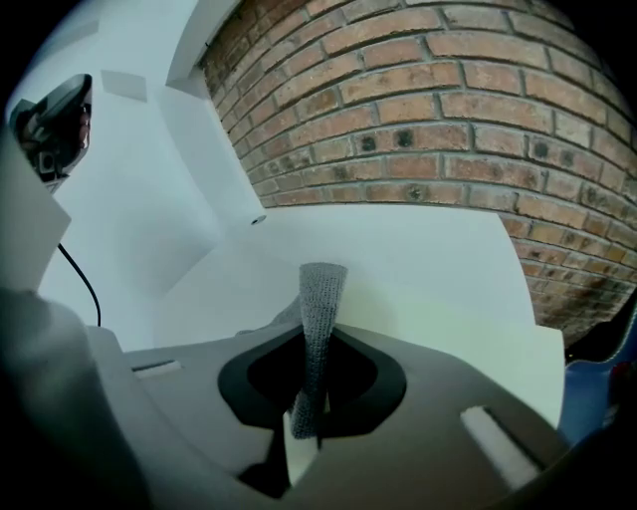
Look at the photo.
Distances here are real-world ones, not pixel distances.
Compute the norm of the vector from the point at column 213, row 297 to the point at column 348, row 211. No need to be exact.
0.40 m
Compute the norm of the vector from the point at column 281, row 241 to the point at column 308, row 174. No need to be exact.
0.22 m
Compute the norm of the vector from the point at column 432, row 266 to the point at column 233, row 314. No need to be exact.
0.35 m
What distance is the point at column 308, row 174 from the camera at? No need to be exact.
0.42 m
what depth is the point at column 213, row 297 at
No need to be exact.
0.30 m
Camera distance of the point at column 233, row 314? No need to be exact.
0.25 m
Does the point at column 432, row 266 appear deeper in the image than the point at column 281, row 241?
no
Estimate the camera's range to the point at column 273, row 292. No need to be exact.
0.26 m
